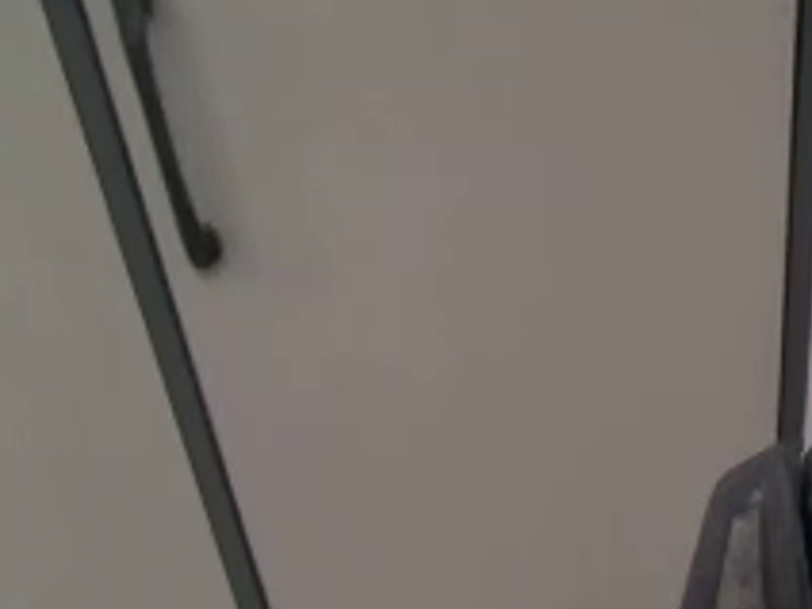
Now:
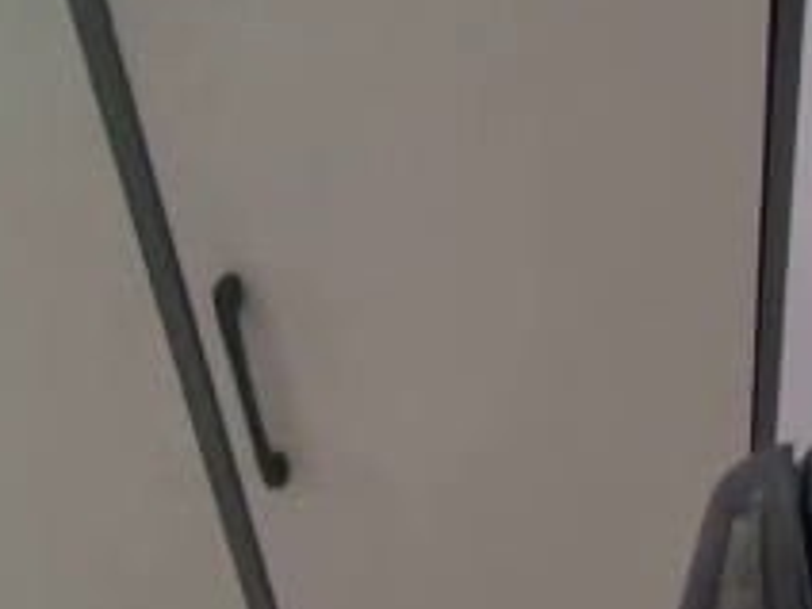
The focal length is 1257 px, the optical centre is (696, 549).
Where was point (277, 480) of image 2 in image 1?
[208, 263]
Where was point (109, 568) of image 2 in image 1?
[15, 391]
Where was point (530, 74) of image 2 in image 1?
out of view
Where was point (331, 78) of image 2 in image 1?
out of view
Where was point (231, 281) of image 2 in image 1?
out of view
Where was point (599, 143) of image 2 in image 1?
out of view
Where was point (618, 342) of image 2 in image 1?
[620, 70]
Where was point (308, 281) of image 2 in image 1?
out of view
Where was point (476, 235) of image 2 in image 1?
out of view
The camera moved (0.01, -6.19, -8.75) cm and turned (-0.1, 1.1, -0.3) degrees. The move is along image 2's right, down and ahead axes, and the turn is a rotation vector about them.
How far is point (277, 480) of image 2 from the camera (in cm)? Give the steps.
In image 1: (208, 263)
Lens distortion: small
With the camera's turn undone = (208, 263) rotated by (0.1, -1.1, 0.3) degrees = (181, 256)
Parallax in y = 256 - 480 = -224 px
Pixels from centre = 256 - 549 = -293 px
Depth = (focal length * move down - pixels from centre * move ahead) / parallax = (1257 * (-6.19) - (-293) * (-8.75)) / (-224) = (-7780.83 - 2563.75) / (-224) = -10344.58 / (-224) = 46.2 cm
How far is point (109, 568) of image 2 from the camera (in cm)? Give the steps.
In image 1: (15, 391)
Lens distortion: small
With the camera's turn undone = (15, 391) rotated by (0.1, -1.1, 0.3) degrees = (-16, 383)
Parallax in y = 383 - 568 = -185 px
Pixels from centre = 383 - 549 = -166 px
Depth = (focal length * move down - pixels from centre * move ahead) / parallax = (1257 * (-6.19) - (-166) * (-8.75)) / (-185) = (-7780.83 - 1452.5) / (-185) = -9233.33 / (-185) = 49.9 cm
